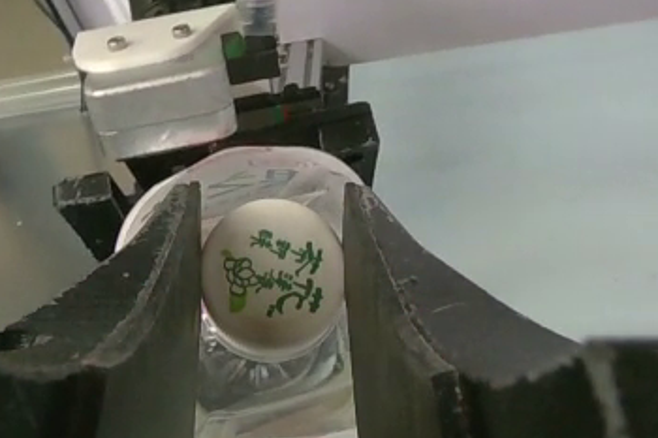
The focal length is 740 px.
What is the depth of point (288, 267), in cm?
14.3
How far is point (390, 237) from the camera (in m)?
0.109
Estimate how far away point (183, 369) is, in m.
0.102
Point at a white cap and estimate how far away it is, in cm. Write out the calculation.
Location: (273, 254)
Edge pixels: (273, 200), (273, 361)
Span in the image = 361 - 200 = 161 px
True span ≈ 3.1 cm
Distance = focal length * true span / span in the image = 740 * 3.1 / 161 = 14.2 cm
